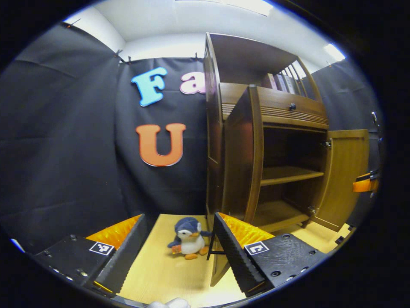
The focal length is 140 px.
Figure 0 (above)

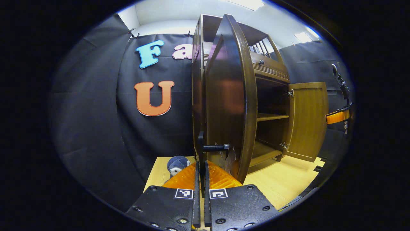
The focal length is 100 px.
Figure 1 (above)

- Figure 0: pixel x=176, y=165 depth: 82cm
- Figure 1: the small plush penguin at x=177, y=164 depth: 32cm
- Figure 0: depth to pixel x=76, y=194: 38cm
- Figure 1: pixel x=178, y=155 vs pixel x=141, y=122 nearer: pixel x=141, y=122
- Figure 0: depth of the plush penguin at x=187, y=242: 40cm
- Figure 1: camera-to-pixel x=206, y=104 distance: 32cm
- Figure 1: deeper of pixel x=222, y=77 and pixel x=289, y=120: pixel x=289, y=120
